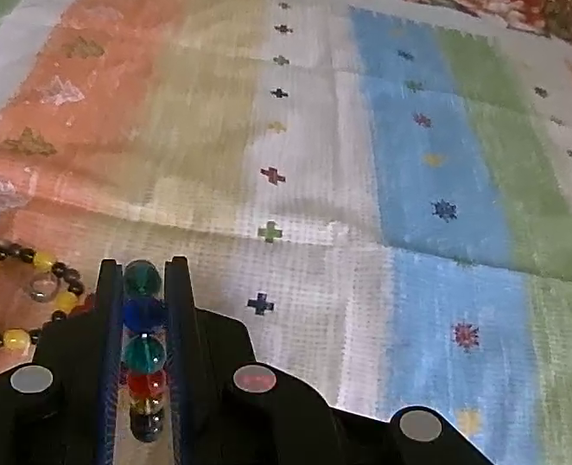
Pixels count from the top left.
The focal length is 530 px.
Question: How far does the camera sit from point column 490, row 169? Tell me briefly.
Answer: Approximately 46.1 cm.

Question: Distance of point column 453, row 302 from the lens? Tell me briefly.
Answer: 35.1 cm, roughly.

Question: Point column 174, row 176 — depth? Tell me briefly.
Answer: About 37.6 cm.

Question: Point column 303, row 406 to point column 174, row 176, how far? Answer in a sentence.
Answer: That's roughly 31.6 cm.

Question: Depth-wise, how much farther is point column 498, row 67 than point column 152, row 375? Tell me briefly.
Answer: 48.8 cm farther.

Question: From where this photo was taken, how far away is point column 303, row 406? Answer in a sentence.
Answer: That's 7.9 cm.

